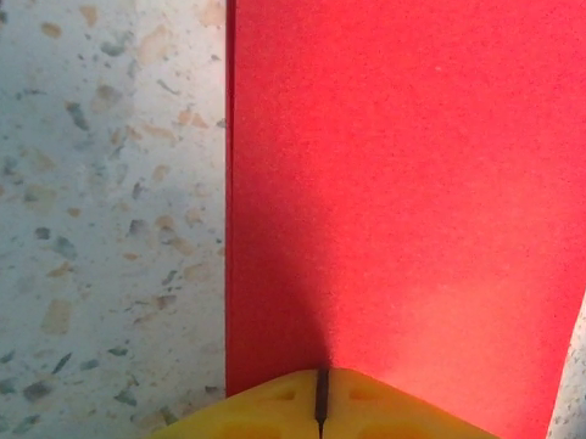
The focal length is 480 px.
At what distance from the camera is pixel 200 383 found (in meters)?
0.081

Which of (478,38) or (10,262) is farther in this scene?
(478,38)

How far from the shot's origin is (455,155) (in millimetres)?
90

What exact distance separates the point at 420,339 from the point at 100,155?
2.86 inches

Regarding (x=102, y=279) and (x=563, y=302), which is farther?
(x=563, y=302)

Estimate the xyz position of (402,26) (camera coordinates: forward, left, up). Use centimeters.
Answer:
(7.6, -1.8, 3.1)

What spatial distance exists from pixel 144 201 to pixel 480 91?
63 mm

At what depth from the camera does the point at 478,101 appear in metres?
0.088

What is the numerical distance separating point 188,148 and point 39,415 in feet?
0.144

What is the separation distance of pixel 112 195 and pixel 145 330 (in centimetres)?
2.2

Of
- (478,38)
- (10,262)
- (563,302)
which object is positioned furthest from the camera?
(563,302)

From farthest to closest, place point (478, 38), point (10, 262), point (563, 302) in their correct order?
point (563, 302) > point (478, 38) > point (10, 262)

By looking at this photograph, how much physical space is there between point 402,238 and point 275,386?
35mm

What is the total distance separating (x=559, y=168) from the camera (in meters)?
0.106

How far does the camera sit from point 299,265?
0.081 metres

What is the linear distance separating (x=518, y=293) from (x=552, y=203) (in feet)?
0.075

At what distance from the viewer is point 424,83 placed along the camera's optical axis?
8.1cm

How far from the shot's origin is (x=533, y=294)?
11.5 centimetres

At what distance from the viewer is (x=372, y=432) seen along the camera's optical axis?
0.070 metres

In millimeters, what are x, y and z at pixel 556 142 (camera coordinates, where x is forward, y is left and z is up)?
(103, -59, 17)

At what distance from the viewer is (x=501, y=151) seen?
0.095m

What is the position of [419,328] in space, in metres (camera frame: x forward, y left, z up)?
(0.099, -0.027, -0.023)
